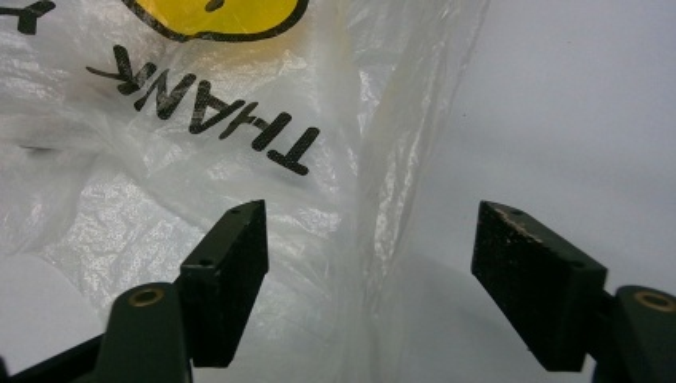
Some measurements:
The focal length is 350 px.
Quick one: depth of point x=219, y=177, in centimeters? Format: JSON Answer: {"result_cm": 15.4}
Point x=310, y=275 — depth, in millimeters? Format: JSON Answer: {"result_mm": 128}
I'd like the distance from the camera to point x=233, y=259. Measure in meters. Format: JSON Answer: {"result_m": 0.072}
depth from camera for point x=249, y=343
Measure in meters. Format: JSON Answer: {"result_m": 0.119}
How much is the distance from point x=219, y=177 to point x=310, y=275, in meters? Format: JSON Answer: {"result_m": 0.062}
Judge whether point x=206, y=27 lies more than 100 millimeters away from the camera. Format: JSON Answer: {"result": true}
